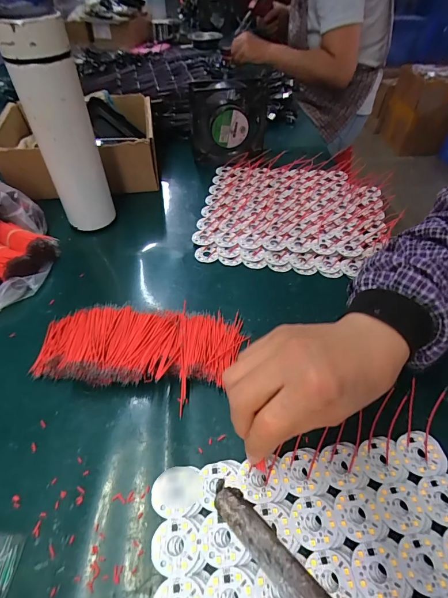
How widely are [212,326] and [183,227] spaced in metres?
0.18

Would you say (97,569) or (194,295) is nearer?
(97,569)

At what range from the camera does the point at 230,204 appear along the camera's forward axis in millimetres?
482

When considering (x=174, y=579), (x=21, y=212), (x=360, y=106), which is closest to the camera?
(x=174, y=579)

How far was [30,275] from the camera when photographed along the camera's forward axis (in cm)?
37.2

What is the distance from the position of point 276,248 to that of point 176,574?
33.0 centimetres

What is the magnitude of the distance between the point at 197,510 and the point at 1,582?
0.414 feet

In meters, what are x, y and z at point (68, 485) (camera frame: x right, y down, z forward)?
(-0.115, 0.138, 0.247)

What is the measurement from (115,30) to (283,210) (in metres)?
1.05

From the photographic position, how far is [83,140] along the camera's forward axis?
1.254 ft

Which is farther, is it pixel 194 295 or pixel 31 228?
pixel 31 228

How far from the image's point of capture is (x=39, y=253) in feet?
1.28

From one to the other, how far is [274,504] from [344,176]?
0.47 meters

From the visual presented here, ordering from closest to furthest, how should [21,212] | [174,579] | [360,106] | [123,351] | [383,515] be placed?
[174,579] → [383,515] → [123,351] → [21,212] → [360,106]

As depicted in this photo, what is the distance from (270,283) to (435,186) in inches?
71.92

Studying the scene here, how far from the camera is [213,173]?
549 millimetres

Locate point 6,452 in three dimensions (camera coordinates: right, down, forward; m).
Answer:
(-0.172, 0.121, 0.264)

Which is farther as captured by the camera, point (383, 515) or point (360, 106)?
point (360, 106)

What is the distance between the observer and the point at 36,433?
27.4cm

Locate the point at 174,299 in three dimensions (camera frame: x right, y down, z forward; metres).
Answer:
(-0.056, 0.000, 0.375)

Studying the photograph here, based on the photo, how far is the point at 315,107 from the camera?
101.0 centimetres

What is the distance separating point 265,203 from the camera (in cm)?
48.1

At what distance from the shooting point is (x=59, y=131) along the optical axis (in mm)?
357
